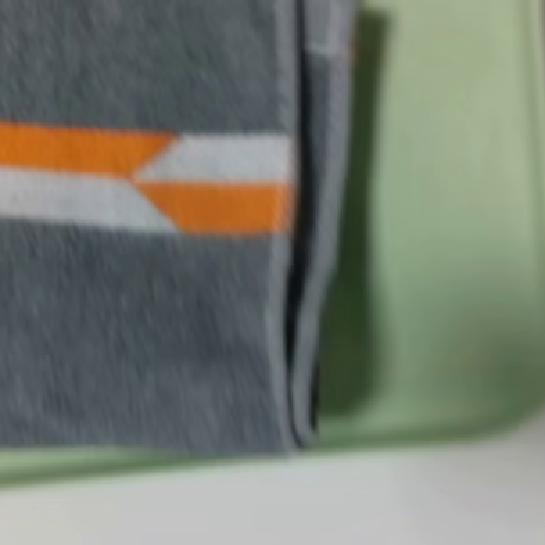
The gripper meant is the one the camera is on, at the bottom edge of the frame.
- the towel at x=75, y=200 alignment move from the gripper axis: left: 6.1cm; up: 1.1cm
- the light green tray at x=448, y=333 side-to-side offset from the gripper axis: right: 6.2cm
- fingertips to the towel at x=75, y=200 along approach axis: 15.9cm
